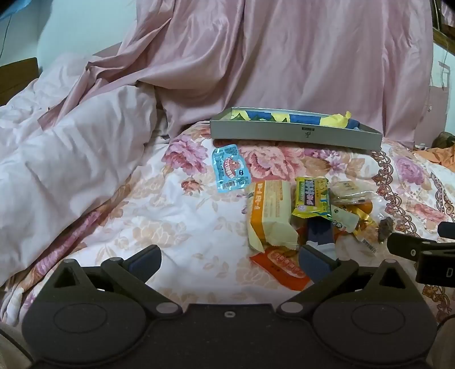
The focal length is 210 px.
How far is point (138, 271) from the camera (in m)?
0.100
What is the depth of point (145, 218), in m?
0.304
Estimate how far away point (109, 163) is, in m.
0.331
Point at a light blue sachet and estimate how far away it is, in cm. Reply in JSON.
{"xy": [229, 168], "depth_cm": 40.3}
